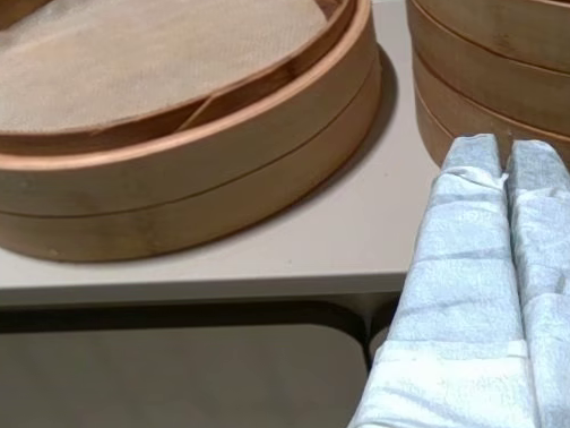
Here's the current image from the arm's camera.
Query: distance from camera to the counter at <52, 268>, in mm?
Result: 410
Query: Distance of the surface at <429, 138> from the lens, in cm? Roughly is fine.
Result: 40
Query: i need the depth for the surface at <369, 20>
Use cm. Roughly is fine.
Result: 41
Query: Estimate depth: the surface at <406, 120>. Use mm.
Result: 432
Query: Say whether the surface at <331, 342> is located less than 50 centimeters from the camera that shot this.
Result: yes
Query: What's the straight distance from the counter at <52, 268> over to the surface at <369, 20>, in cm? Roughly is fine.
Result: 21
